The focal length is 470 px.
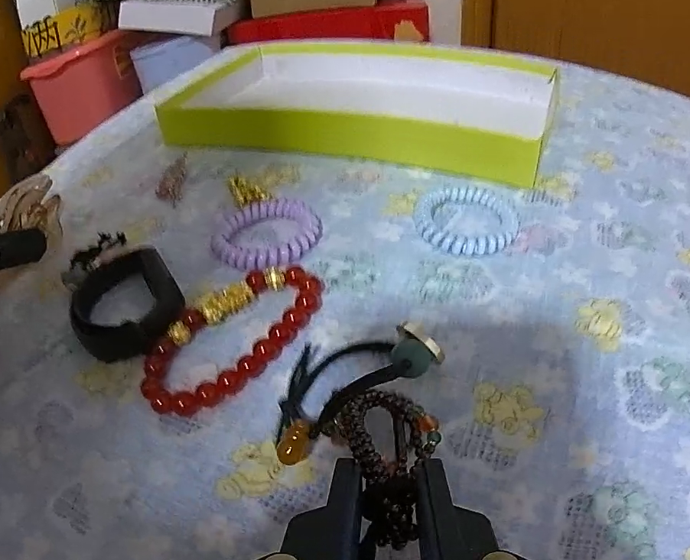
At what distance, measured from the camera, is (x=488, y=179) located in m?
0.258

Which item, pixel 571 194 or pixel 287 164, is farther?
pixel 287 164

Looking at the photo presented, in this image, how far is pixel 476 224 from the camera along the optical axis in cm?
22.9

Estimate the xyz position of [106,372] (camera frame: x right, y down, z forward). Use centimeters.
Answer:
(-10.4, 3.6, 18.4)

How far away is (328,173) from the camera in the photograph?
0.278 metres

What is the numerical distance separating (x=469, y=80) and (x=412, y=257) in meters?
0.228

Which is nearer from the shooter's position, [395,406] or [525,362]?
[395,406]

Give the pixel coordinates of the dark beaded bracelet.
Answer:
(388,455)

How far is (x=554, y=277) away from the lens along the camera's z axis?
19.7 centimetres

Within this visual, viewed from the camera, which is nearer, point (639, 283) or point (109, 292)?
point (639, 283)

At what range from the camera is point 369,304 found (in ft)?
0.643

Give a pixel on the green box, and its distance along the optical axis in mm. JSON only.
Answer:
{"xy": [357, 131], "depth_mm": 275}

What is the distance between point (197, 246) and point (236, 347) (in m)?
0.079

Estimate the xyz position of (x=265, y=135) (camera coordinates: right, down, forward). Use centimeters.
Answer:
(-5.4, -9.8, 30.6)

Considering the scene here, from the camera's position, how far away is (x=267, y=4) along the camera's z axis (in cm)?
81.7

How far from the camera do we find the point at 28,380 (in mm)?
186

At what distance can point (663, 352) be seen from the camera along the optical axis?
0.161 metres

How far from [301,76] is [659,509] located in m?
0.434

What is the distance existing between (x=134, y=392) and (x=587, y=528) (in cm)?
17.5
